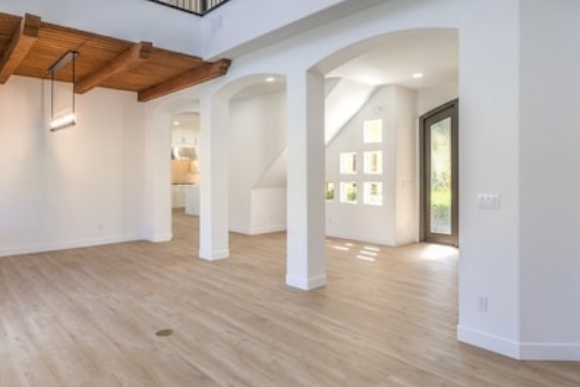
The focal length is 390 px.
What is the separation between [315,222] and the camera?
4.93m

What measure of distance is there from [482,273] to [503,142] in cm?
109

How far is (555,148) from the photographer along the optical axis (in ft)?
9.83

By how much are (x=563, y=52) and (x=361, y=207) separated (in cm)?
531

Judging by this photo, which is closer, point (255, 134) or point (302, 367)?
point (302, 367)

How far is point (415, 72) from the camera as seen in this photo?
639 cm

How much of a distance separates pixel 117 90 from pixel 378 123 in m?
5.31

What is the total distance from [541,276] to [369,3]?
2911 millimetres

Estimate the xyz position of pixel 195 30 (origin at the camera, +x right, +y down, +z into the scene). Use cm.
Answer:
(-143, -249, 583)

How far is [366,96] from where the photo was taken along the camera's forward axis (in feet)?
25.3

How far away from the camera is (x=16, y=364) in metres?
3.13

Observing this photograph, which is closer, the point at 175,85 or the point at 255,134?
the point at 175,85

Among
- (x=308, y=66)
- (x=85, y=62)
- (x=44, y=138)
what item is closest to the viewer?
(x=308, y=66)

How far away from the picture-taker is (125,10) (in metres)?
5.10

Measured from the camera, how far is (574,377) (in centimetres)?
284

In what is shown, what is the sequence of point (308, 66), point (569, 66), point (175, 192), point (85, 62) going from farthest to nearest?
point (175, 192) → point (85, 62) → point (308, 66) → point (569, 66)

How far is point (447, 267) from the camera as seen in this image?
5927mm

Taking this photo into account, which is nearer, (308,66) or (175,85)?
(308,66)

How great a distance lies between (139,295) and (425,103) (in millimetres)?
6172

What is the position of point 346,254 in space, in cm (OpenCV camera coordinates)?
(99, 104, 686)

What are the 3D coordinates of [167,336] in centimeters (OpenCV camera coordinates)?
(-110, 128, 362)

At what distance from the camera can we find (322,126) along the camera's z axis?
16.3 feet

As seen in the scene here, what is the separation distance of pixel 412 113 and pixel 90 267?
6.39m
